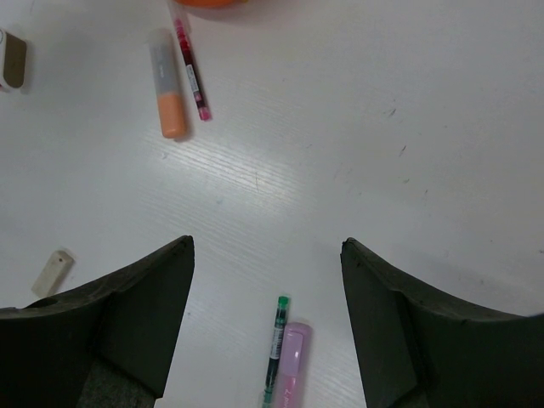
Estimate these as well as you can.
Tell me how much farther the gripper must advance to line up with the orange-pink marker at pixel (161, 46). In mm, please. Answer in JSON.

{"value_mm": 269}

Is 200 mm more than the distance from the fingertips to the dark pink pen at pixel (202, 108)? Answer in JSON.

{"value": false}

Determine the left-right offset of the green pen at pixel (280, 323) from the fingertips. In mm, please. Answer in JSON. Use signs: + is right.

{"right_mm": 7}

